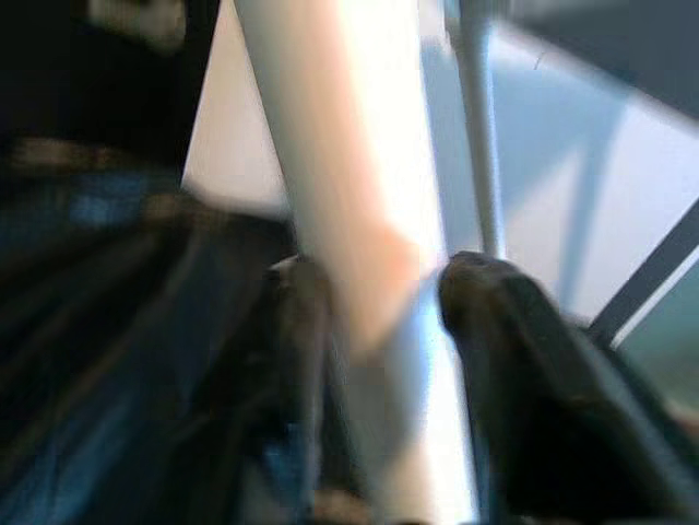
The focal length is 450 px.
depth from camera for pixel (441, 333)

105 millimetres

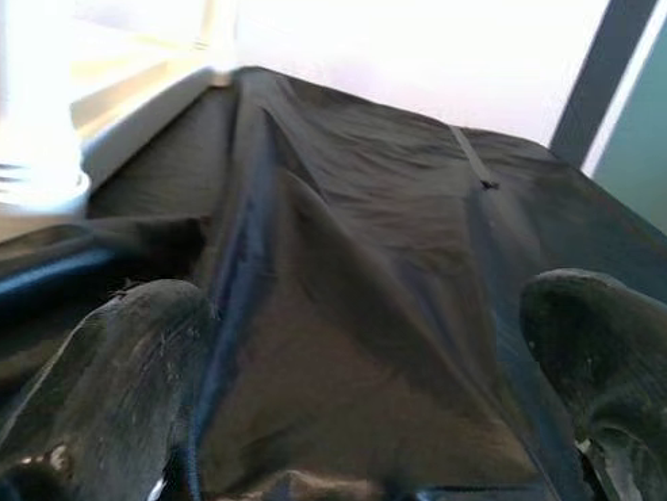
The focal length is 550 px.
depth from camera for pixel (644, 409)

70 millimetres

